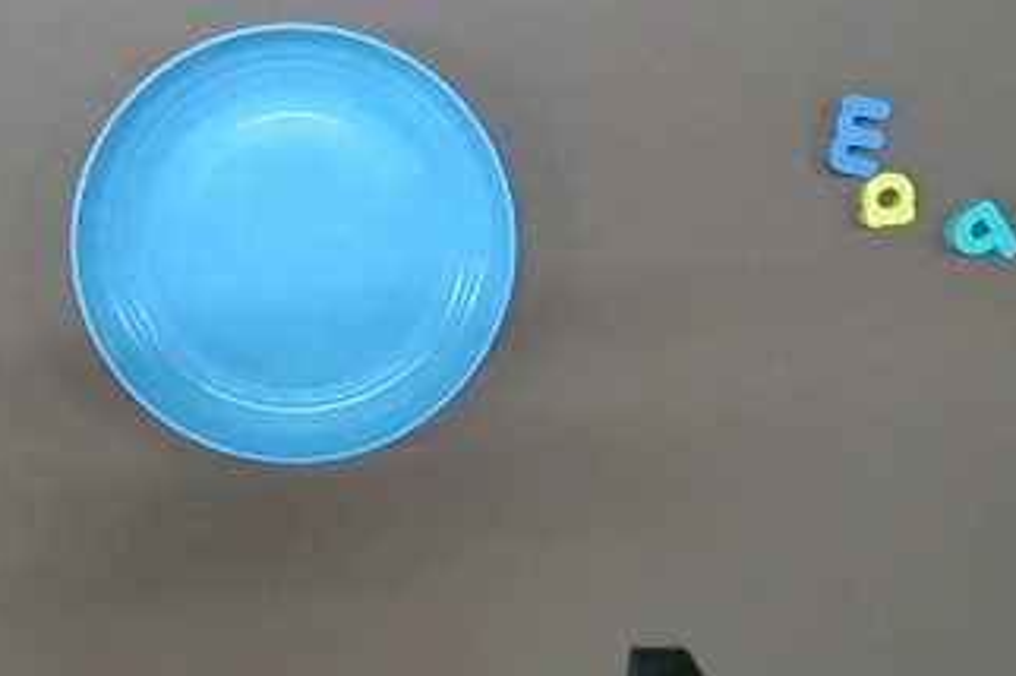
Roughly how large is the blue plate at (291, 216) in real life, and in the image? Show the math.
True size ~ 19.6 cm
Edge pixels: (74, 244), (515, 244)
Size in pixels = 515 - 74 = 441 px
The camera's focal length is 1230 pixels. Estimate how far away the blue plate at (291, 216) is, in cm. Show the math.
Distance = focal length * true size / size in pixels = 1230 * 19.6 / 441 = 54.7 cm
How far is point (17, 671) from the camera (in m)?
0.586
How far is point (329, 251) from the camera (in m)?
0.562
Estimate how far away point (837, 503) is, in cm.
59.6
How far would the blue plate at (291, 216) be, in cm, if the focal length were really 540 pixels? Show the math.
Distance = focal length * true size / size in pixels = 540 * 19.6 / 441 = 24.0 cm
